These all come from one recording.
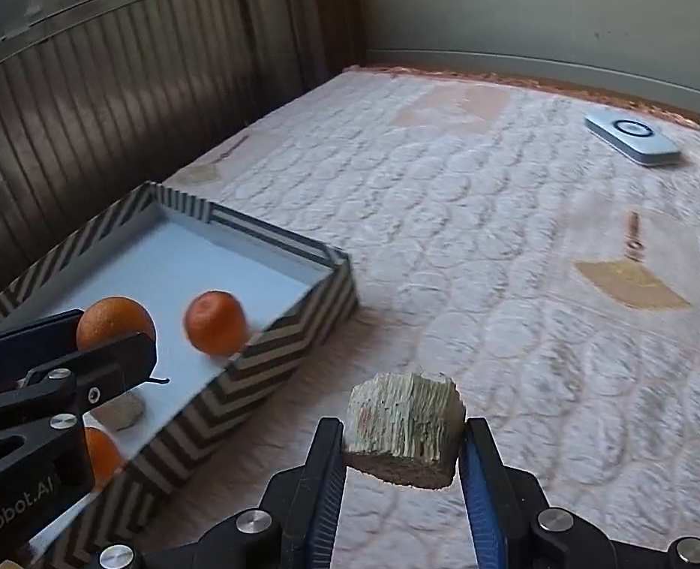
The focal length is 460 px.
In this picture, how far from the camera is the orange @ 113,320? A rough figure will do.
I'd estimate 15 cm.
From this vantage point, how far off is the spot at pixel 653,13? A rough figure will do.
49 cm from the camera.
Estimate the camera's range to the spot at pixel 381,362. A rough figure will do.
Estimated at 23 cm.
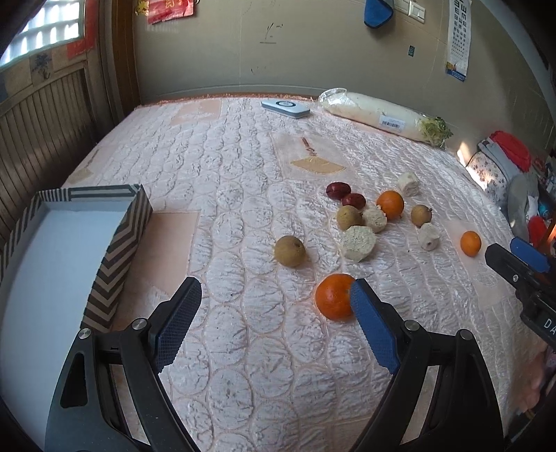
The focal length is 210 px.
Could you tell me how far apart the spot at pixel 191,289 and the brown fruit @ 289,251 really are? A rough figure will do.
Around 8 cm, point to point.
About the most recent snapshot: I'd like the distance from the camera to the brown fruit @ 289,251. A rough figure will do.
Maybe 16 cm.
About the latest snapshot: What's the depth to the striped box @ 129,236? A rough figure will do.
Close to 15 cm.
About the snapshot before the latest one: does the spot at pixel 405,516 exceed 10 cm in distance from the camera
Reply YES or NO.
YES
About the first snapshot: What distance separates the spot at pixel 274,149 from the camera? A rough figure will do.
Roughly 45 cm from the viewpoint.
